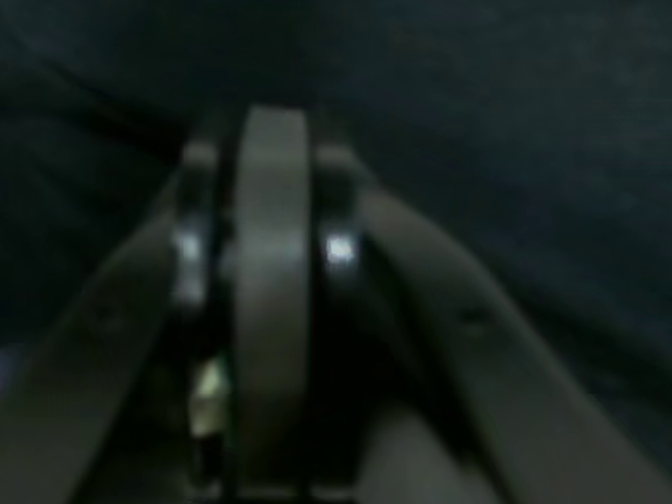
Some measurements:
<question>depth of the large black short-sleeved cloth T-shirt at (620, 45)
Roughly is fine.</question>
<answer>Approximately 194 mm.</answer>
<question>How far into the scene is point (648, 166), counting from the camera? Roughly is fine.</question>
<answer>The camera is 191 mm from point (648, 166).</answer>
<question>What's the spatial distance between point (573, 136) and the large black short-sleeved cloth T-shirt at (620, 45)? Roughly is fine.</question>
<answer>Looks like 22 mm.</answer>
<question>Which one is closer up, point (656, 80) or point (332, 163)?</question>
<answer>That's point (332, 163).</answer>
<question>Distance between point (656, 80) and point (648, 166) please
Roughly is fine.</question>
<answer>Straight line: 19 mm.</answer>
<question>What depth does the camera see point (573, 136) at? Roughly is fine.</question>
<answer>Maybe 193 mm.</answer>
